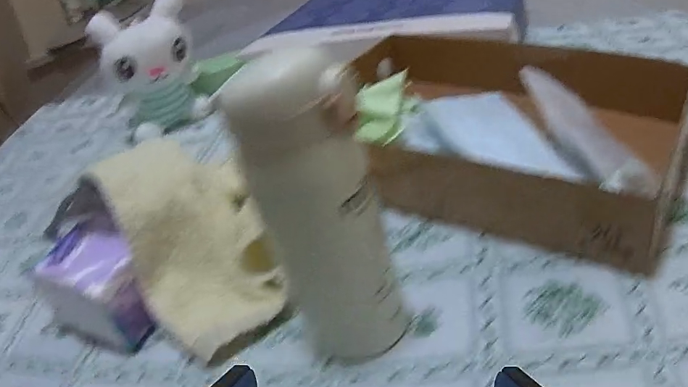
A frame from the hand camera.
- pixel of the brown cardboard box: column 661, row 211
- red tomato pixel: No red tomato in this image.
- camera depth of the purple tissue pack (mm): 336
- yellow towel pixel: column 190, row 218
